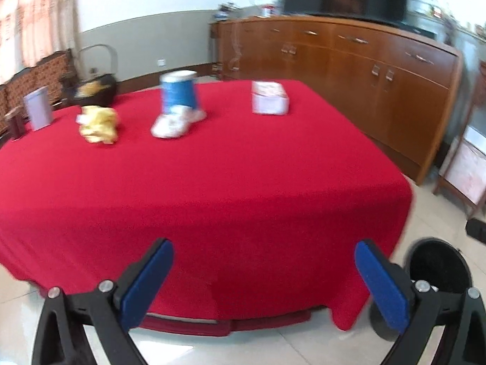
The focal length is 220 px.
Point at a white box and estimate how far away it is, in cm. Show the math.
Location: (270, 101)
Edges: (251, 98), (288, 98)
Apparent span = 288 - 251 = 37 px
Real span ≈ 6.6 cm
Distance from the camera = focal length × real span / apparent span = 220 × 6.6 / 37 = 39.2 cm
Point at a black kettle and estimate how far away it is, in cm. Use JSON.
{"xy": [94, 88], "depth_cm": 40.6}
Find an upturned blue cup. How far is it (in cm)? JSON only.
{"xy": [178, 95], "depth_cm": 31.8}
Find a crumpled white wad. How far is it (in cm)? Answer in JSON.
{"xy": [171, 125], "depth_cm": 29.6}
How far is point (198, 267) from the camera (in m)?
0.246
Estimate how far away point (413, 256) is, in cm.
42.5
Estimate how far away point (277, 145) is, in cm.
29.2
